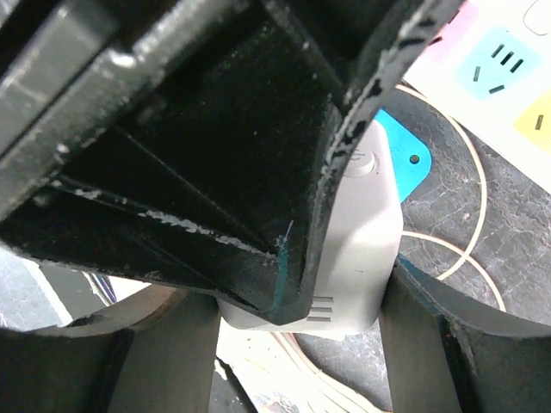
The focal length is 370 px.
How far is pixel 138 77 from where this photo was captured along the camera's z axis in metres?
0.04

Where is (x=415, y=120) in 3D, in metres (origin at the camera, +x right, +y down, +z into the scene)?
(0.089, -0.055, 0.230)

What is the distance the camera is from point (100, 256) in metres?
0.07

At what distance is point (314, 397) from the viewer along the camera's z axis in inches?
10.92

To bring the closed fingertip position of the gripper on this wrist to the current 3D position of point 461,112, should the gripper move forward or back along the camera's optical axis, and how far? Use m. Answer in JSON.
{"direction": "forward", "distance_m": 0.045}

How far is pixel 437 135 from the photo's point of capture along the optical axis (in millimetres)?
228

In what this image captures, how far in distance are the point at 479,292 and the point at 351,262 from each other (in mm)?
193

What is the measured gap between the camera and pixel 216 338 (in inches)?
4.78

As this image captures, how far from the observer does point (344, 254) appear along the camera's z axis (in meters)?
0.10

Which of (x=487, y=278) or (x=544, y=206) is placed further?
(x=487, y=278)

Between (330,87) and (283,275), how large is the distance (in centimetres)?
5.5

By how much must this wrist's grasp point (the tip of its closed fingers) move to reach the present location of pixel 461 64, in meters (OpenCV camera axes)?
(0.088, -0.093, 0.040)

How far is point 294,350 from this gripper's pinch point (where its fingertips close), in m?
0.16

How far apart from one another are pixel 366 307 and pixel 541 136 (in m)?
0.15

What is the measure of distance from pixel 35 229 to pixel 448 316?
7.8cm

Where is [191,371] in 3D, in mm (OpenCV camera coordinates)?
(-21, 42, 96)

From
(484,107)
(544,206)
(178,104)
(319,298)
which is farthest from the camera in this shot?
(544,206)

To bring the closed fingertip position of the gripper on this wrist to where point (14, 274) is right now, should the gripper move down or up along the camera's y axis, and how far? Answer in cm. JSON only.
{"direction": "down", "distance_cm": 4.8}

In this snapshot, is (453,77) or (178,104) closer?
(178,104)

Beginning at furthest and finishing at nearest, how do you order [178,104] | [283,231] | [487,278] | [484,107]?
[487,278] > [484,107] > [283,231] > [178,104]

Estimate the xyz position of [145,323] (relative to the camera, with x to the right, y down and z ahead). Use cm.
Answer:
(-2.5, 2.3, 7.5)

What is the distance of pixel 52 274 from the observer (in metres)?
0.35

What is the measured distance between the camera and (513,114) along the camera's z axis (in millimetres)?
187

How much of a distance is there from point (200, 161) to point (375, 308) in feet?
0.27

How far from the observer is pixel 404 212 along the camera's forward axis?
24.7 cm

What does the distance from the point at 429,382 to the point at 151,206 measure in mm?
68

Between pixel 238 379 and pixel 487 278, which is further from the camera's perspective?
pixel 238 379
